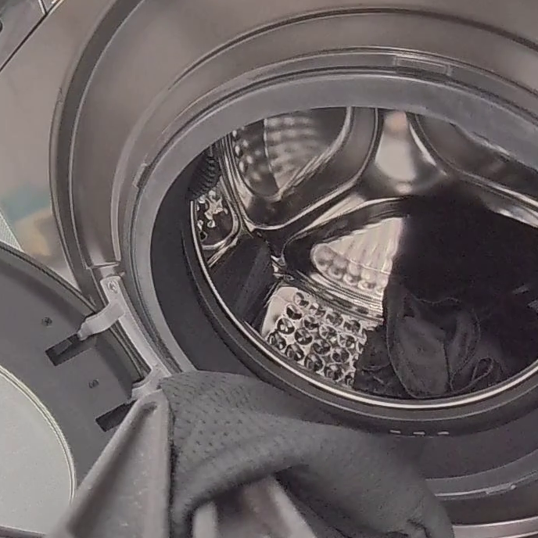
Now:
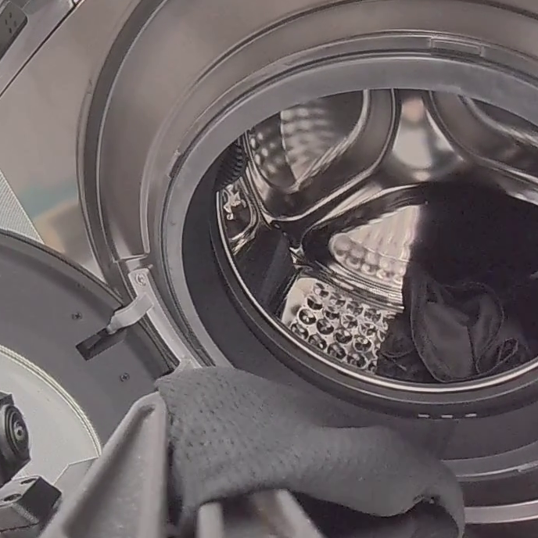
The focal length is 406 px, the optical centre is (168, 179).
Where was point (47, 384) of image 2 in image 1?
[17, 388]
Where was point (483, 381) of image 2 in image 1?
[458, 398]
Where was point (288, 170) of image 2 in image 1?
[271, 179]
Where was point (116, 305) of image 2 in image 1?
[87, 311]
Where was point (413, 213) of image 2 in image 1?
[396, 225]
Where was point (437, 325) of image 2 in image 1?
[413, 341]
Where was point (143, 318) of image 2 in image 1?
[114, 325]
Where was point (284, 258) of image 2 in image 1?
[264, 267]
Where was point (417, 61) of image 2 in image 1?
[381, 79]
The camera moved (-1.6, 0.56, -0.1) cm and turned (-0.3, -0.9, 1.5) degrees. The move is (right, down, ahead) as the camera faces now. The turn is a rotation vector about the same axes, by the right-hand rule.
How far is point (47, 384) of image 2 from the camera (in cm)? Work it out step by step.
In image 1: (17, 388)
Lens distortion: too large to triangulate
Estimated depth ~ 30.5 cm
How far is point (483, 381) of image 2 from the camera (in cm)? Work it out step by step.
In image 1: (458, 398)
Lens distortion: too large to triangulate
Estimated depth ~ 26.4 cm
